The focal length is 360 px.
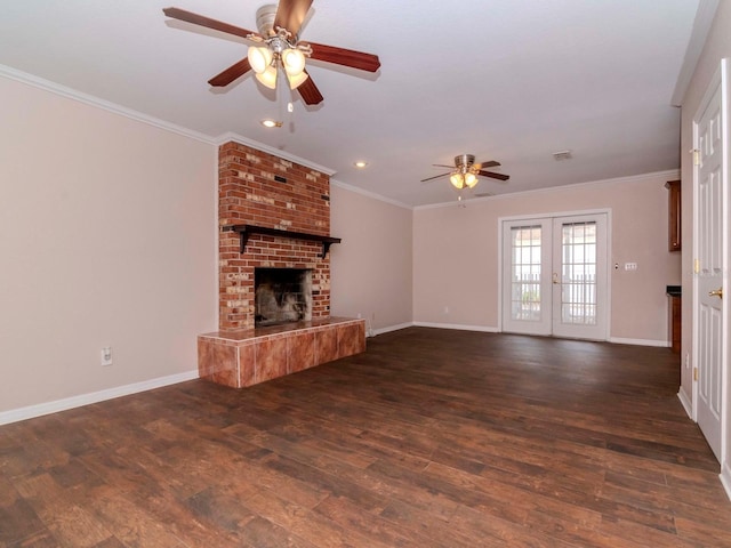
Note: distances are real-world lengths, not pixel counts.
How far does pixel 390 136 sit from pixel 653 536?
3.45 metres

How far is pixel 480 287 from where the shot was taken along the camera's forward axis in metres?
6.62

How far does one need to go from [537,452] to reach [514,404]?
793 mm

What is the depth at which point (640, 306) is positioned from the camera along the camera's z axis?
534cm

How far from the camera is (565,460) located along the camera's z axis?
200cm

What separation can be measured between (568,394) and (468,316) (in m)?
3.63

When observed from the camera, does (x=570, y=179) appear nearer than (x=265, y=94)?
No

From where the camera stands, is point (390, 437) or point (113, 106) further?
point (113, 106)

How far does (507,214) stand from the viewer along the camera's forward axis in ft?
20.8

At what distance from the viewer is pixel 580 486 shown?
5.76 feet

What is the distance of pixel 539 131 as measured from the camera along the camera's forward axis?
362 cm

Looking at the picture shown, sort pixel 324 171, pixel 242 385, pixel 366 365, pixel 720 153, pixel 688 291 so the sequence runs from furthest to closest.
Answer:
1. pixel 324 171
2. pixel 366 365
3. pixel 242 385
4. pixel 688 291
5. pixel 720 153

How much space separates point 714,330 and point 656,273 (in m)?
3.86

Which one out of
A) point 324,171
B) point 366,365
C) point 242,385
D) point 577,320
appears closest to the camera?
point 242,385

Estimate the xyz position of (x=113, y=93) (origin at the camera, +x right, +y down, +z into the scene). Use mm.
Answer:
(-1975, -1419, 2852)

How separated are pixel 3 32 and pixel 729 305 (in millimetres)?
4242

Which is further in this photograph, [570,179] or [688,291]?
[570,179]

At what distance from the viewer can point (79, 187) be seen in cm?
290

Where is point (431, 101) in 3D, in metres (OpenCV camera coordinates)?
(0.54, -1.41, 2.97)

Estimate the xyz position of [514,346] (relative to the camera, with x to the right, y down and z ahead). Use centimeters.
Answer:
(211, 103, 516)

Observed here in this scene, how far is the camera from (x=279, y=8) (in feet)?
5.49

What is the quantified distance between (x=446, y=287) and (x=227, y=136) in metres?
4.72

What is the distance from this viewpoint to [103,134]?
119 inches
